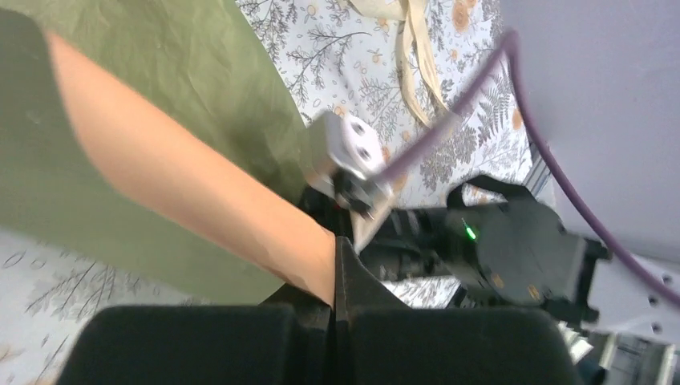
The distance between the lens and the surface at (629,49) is 52.0 cm.
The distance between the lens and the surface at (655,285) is 23.8 cm.
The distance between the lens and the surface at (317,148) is 18.0 cm.
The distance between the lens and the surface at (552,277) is 18.8 cm.
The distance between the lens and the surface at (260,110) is 27.1 cm.
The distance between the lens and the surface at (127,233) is 21.8 cm.
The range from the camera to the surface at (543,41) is 58.2 cm.
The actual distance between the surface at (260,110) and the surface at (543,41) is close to 55.0 cm.
